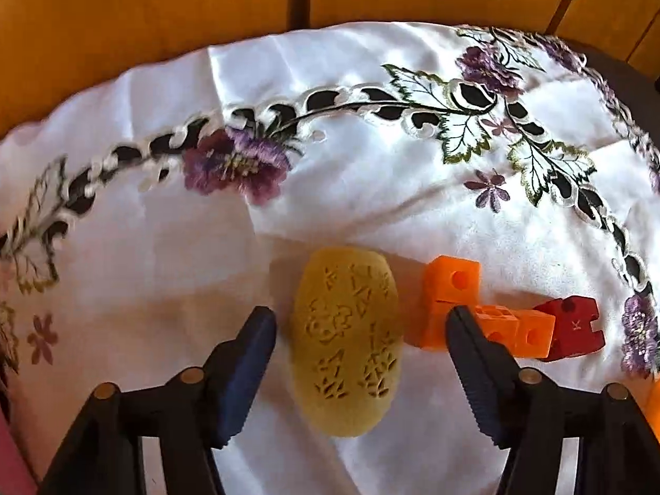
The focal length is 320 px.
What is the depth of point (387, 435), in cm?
11.4
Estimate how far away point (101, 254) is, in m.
0.12
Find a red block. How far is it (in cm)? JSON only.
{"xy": [575, 313], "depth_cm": 13.6}
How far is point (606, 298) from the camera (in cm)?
15.6
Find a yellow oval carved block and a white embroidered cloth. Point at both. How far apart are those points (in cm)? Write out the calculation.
Yellow oval carved block: at (345, 318), depth ≈ 11.2 cm
White embroidered cloth: at (106, 273), depth ≈ 12.2 cm
Difference across the image ≈ 12.0 cm
Depth difference = 12.2 − 11.2 = 1.0 cm
Distance = √(difference across the image² + depth difference²) = √(12.0² + 1.0²) = 12.0 cm
